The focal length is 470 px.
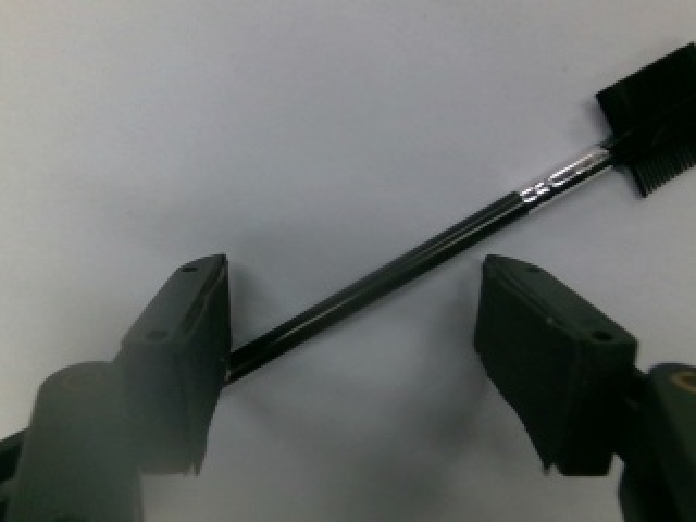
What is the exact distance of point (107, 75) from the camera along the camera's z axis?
103 mm

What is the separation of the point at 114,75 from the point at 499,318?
0.097 metres

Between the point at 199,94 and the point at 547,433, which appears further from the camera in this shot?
the point at 199,94

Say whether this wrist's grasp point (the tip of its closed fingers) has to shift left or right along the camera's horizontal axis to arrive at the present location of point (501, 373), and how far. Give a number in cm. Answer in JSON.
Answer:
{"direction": "right", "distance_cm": 2.7}

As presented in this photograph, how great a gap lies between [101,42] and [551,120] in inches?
4.05

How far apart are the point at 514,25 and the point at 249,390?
0.102m

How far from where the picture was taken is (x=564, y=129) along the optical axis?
0.357ft

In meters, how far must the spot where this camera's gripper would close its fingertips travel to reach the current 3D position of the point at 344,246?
0.011

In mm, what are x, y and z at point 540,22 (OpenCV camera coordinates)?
(42, -53, 108)

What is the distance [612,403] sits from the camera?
6.7 cm

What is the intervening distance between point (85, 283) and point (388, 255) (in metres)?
0.070

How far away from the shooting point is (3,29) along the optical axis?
0.101 m

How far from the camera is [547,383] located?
0.238ft

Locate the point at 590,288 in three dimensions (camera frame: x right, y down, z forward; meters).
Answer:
(0.054, 0.006, 0.111)

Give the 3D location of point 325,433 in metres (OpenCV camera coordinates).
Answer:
(-0.006, 0.040, 0.109)

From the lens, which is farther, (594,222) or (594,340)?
(594,222)

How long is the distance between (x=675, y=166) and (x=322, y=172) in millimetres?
78

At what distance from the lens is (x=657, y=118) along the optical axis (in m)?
0.107

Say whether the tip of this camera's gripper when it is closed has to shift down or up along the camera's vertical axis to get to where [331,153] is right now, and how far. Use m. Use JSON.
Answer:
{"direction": "up", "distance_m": 0.030}

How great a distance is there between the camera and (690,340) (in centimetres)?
11.2

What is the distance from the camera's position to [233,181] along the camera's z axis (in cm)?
10.5

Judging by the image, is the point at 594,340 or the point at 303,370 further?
the point at 303,370

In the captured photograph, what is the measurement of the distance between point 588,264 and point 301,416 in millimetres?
74

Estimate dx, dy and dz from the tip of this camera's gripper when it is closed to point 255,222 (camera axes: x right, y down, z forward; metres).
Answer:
(-0.021, -0.015, -0.007)

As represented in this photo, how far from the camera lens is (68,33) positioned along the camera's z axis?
0.334 feet
